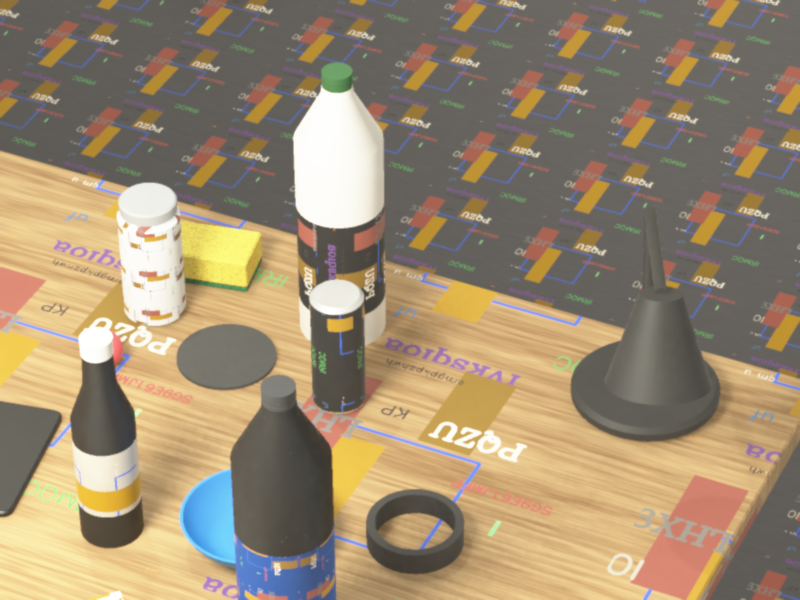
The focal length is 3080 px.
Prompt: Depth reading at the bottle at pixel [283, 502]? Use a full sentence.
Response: The depth of the bottle at pixel [283, 502] is 2.62 m.

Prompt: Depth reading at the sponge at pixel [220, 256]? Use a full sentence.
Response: The depth of the sponge at pixel [220, 256] is 3.19 m.

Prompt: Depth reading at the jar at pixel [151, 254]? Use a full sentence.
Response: The depth of the jar at pixel [151, 254] is 3.09 m.

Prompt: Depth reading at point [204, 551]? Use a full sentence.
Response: The depth of point [204, 551] is 2.84 m.

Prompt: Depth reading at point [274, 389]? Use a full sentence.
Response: The depth of point [274, 389] is 2.59 m.

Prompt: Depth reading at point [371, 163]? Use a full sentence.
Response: The depth of point [371, 163] is 3.00 m.

